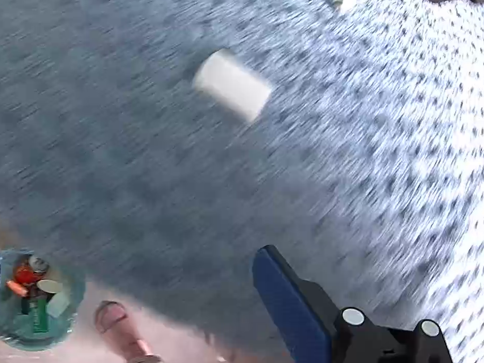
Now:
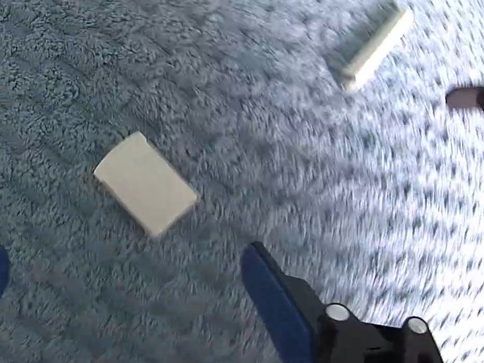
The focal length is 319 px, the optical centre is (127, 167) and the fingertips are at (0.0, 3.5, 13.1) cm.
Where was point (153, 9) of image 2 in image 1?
out of view
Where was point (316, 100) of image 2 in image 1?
[323, 21]
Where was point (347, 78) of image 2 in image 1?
[338, 3]
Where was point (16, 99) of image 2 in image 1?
[111, 45]
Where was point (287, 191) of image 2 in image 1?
[326, 80]
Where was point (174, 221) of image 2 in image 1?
[260, 109]
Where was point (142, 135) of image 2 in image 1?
[219, 55]
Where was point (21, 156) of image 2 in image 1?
[128, 85]
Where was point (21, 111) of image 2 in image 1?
[119, 53]
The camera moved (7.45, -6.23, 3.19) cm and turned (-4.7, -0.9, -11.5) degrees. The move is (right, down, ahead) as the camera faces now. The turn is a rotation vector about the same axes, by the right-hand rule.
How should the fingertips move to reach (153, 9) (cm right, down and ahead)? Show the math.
Same point in image 1: out of view, so can't triangulate
Depth by eye ≈ 17.5 cm
Right of the camera ≈ 1.6 cm
Down from the camera ≈ -9.5 cm
From the fingertips = (right, down, depth) − fingertips = (1.6, -9.5, 17.5) − (0.0, 3.5, 13.1) = (1.6, -13.0, 4.4) cm
Would the fingertips close on that exact spot? no
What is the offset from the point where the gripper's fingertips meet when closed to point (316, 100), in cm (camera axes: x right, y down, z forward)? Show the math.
Same point in image 1: (323, 21)
Lens distortion: too large to triangulate
Depth by eye ≈ 16.6 cm
Right of the camera ≈ 11.5 cm
Down from the camera ≈ -4.0 cm
From the fingertips = (right, down, depth) − fingertips = (11.5, -4.0, 16.6) − (0.0, 3.5, 13.1) = (11.5, -7.5, 3.5) cm
Would the fingertips close on that exact spot? no
